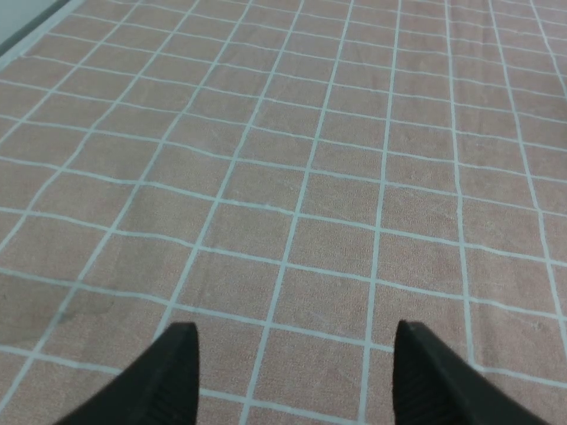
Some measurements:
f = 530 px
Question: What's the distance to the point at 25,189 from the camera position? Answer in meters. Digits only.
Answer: 0.315

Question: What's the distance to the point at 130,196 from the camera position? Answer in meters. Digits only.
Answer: 0.318

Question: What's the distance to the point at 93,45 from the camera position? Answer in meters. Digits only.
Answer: 0.446

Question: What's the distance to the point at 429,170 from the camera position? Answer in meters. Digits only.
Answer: 0.359

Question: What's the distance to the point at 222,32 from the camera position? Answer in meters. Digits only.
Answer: 0.482

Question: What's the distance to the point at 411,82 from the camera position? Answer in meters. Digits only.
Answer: 0.443

